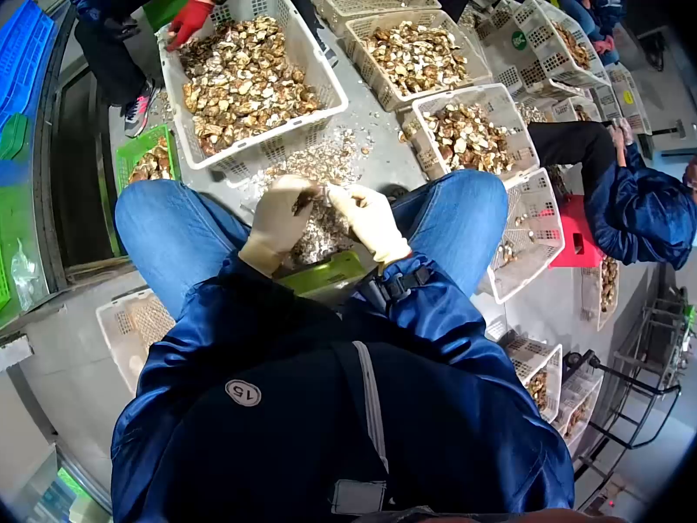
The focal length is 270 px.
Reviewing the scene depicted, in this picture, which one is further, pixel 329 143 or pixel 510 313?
pixel 510 313

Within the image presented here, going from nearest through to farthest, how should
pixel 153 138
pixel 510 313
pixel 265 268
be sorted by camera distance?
pixel 265 268 → pixel 153 138 → pixel 510 313

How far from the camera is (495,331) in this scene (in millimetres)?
1004

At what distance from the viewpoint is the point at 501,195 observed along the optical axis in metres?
0.380

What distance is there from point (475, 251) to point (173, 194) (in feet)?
1.583

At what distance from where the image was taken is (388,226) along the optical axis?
0.392 m

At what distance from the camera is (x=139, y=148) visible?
2.003 ft

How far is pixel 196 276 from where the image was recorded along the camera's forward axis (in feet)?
1.136

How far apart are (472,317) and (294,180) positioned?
31.8 centimetres

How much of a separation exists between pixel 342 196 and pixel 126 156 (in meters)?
0.750

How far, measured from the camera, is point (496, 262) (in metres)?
0.955

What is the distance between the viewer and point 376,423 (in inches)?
6.91

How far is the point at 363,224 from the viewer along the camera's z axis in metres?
0.383

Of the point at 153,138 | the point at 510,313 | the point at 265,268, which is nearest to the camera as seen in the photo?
the point at 265,268

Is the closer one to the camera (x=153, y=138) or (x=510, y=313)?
(x=153, y=138)

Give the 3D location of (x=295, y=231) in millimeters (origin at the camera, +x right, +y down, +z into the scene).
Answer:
(-75, -42, 372)

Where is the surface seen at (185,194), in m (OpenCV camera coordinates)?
(-0.259, -0.106, 0.363)

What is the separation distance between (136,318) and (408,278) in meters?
0.905

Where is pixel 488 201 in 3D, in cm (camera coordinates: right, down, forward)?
(22.2, -9.1, 37.5)

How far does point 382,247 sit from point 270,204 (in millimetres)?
165

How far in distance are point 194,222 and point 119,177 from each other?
56.0cm

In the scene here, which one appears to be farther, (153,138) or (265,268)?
(153,138)

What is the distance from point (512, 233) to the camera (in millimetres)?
953
